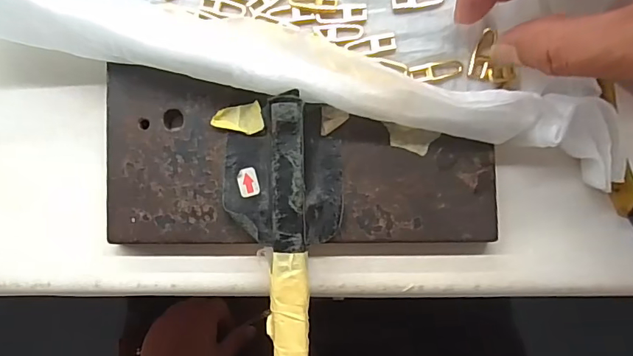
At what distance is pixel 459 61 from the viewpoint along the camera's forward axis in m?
0.217

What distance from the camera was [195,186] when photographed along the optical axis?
0.213m

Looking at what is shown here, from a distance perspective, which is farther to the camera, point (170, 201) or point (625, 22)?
point (170, 201)

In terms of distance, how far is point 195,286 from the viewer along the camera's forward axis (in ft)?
0.725

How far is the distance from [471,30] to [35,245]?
0.773 feet

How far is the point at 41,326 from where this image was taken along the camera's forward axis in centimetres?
159.2

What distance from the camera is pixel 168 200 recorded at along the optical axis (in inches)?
8.36

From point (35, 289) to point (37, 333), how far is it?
1.714 m

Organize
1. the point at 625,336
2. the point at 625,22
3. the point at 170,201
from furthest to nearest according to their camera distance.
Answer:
the point at 625,336 > the point at 170,201 > the point at 625,22

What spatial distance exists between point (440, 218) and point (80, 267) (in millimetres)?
177

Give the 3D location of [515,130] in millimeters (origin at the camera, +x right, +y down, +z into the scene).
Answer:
(81, -19, 207)

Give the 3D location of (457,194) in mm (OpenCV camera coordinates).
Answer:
(61, 8, 214)

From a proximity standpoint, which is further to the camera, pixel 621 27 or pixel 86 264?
pixel 86 264

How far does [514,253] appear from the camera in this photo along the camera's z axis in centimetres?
22.2

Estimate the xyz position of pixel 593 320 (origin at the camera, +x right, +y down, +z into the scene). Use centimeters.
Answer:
(33.5, 17.8, 61.5)

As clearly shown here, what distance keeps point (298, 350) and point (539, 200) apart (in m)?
0.128

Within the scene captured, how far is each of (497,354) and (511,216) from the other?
35.3cm

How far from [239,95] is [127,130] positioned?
58 millimetres

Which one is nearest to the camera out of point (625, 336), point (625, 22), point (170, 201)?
point (625, 22)

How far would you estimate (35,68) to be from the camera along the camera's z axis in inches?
8.94

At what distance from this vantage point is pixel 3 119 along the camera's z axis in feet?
0.745

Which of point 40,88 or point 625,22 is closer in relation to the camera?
point 625,22

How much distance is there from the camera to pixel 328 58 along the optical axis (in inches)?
7.59
